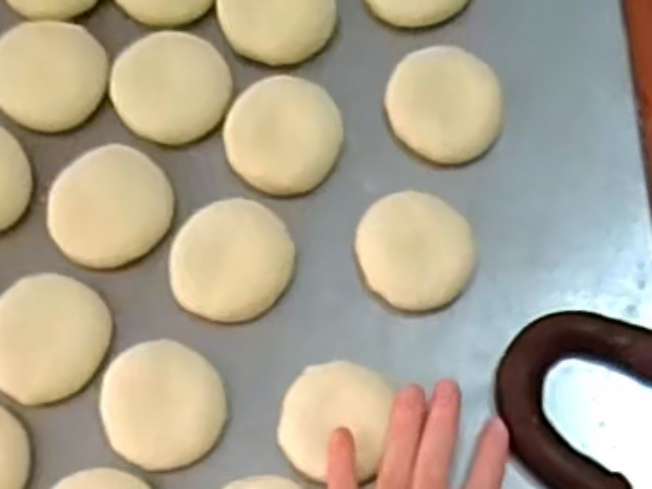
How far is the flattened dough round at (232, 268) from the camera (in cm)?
56.7
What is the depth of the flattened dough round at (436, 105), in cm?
59.1
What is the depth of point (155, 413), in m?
0.539
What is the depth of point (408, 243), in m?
0.555
